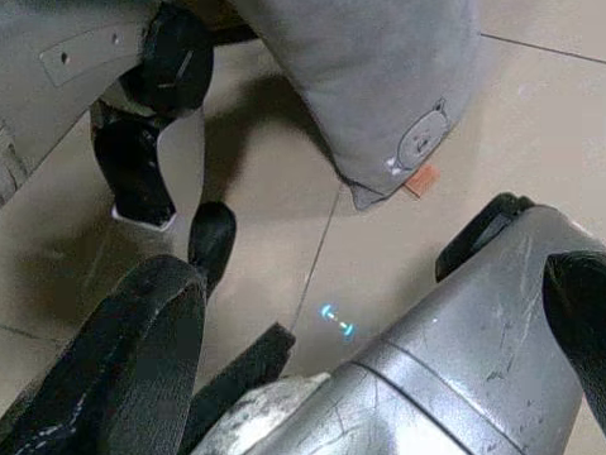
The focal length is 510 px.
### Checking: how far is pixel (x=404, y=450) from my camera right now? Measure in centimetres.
13.4

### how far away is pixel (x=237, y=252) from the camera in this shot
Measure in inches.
24.5

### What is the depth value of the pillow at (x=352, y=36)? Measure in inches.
17.2

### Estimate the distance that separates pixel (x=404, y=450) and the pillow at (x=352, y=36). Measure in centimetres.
37.7

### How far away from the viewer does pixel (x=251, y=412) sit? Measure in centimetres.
15.2

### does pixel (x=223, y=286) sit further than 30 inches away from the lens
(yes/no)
No

